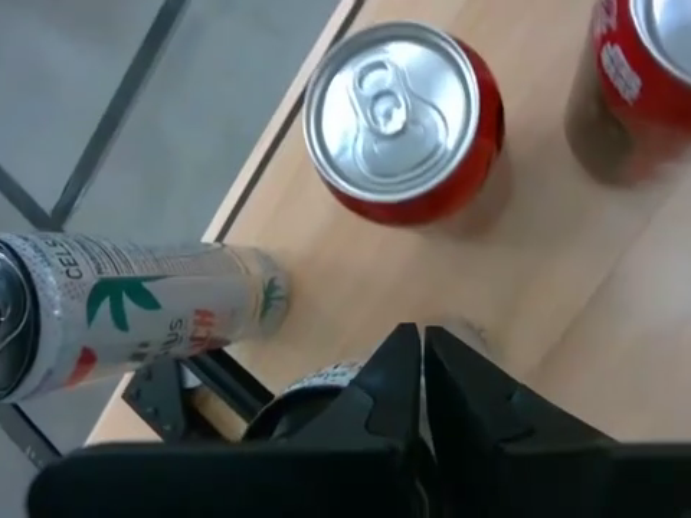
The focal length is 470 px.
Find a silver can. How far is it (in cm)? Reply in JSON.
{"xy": [52, 310], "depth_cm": 14.0}
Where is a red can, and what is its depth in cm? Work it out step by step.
Position in the image: (405, 121)
Edges: (304, 123), (503, 123)
Apparent size = 503 − 304 = 199 px
Actual size ≈ 6.1 cm
Depth = focal length × actual size / apparent size = 470 × 6.1 / 199 = 14.4 cm
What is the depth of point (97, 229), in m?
1.490
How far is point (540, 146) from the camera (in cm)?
23.9
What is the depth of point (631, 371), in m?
0.266
